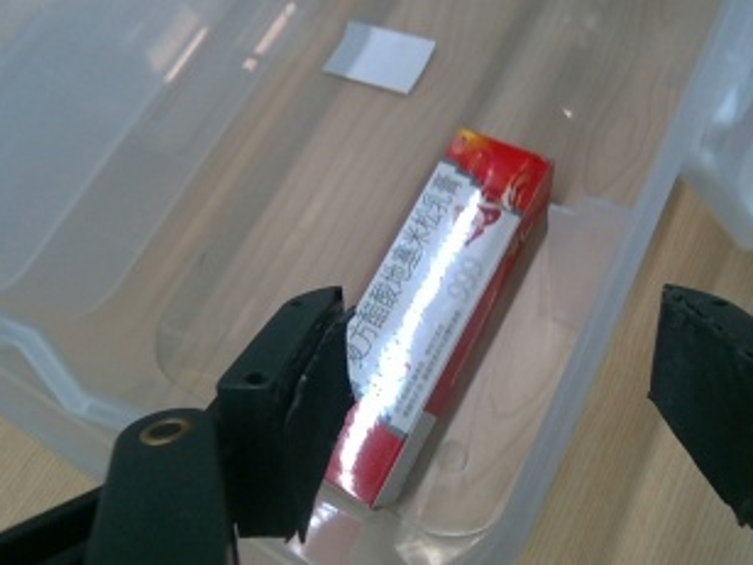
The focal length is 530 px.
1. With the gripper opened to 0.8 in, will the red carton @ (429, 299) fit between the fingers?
No
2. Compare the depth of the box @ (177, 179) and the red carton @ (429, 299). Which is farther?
The box
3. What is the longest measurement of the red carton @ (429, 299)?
142 mm
